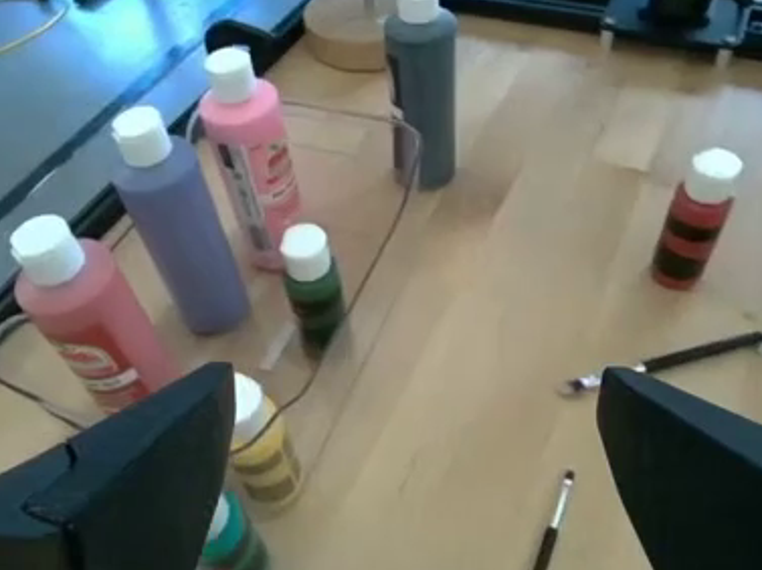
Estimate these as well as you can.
Query: If you index the photo as a matrix with rows counted from the top, does the small green bottle at <314, 286> sit in a later row than the pink paint bottle at <241, 114>?
Result: Yes
Query: For a loop over y counting up from 0 in top-left-origin pixel coordinates, which is reached first, the small green bottle at <314, 286> or the pink paint bottle at <241, 114>?
Result: The pink paint bottle
